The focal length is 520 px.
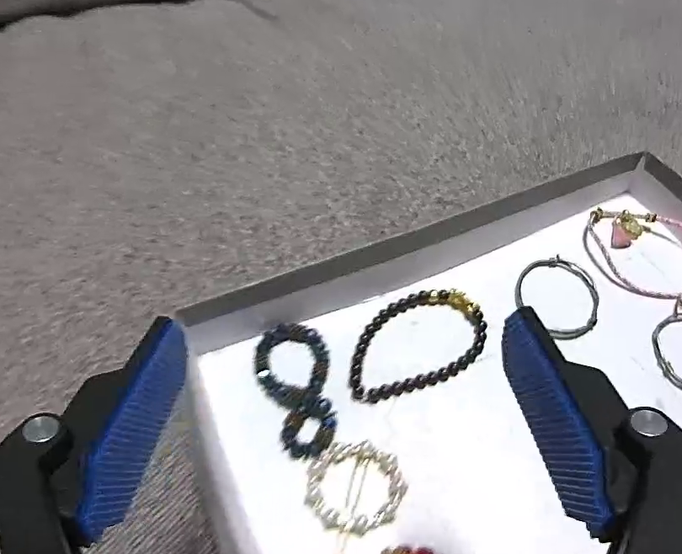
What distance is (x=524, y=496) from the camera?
19.7cm

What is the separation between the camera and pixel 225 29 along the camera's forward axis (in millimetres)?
453

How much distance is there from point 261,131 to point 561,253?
0.706 feet

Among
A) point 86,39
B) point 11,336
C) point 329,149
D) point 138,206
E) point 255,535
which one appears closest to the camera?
point 255,535

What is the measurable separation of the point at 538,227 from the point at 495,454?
0.135 metres

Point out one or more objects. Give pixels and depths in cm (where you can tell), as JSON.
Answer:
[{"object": "pink cord bracelet", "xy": [654, 252]}, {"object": "dark beaded bracelet", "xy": [418, 344]}, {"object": "blue beaded bracelet", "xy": [294, 374]}, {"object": "grey blanket", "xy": [178, 104], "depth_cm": 37.2}, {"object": "shallow white tray", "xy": [406, 245], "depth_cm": 24.9}]

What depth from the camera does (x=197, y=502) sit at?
19.9cm

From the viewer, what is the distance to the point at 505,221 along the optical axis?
268 millimetres

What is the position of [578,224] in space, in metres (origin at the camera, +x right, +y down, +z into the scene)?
(0.142, -0.028, 0.287)

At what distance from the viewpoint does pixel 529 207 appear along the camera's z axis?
0.268m

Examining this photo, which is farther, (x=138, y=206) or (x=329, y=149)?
(x=329, y=149)

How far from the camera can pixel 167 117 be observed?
0.362m

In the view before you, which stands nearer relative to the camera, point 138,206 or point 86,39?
point 138,206

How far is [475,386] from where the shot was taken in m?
0.231

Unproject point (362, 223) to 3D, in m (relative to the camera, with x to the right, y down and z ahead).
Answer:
(0.012, -0.030, 0.295)

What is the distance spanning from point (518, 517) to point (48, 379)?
223mm

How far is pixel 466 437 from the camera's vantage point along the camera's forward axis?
0.216m

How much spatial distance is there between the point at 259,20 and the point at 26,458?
489 millimetres
